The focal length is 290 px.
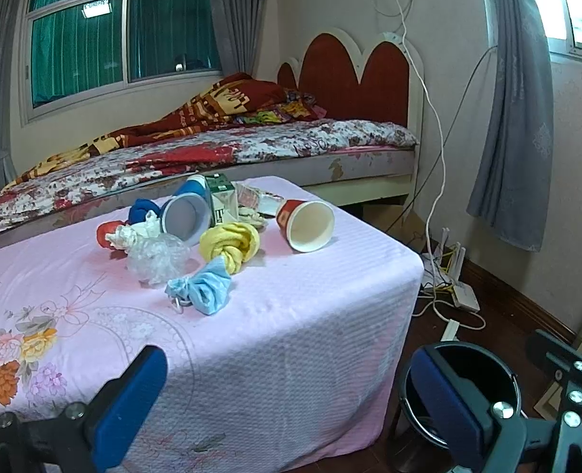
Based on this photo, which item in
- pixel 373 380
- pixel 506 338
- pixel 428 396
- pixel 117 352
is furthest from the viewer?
pixel 506 338

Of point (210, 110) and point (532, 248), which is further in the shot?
point (210, 110)

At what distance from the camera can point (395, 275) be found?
0.36m

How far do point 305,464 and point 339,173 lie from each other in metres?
0.89

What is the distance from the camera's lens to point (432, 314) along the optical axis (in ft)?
2.94

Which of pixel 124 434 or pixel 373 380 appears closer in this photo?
pixel 124 434

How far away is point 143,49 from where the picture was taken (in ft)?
5.52

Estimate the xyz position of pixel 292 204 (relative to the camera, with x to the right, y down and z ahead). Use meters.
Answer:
(0.002, -0.047, 0.421)

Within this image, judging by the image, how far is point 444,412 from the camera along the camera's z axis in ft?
0.25

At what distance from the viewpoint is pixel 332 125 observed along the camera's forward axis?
1033mm

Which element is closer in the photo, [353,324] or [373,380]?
[353,324]

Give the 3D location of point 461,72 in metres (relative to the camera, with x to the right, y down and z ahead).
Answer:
(0.658, -0.657, 0.864)

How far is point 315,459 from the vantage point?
0.47m

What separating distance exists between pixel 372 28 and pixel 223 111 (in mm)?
946

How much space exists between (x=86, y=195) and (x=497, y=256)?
4.581ft

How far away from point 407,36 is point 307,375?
1387 mm

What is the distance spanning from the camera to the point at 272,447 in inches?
15.05

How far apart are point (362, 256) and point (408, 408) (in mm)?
249

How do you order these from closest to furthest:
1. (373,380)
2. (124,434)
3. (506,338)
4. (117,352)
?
(124,434), (117,352), (373,380), (506,338)

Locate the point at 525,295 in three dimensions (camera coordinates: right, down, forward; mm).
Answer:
(881, 195, 816)

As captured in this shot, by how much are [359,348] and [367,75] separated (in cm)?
134.7

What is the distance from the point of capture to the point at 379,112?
1273mm

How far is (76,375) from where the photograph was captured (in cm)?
21.0
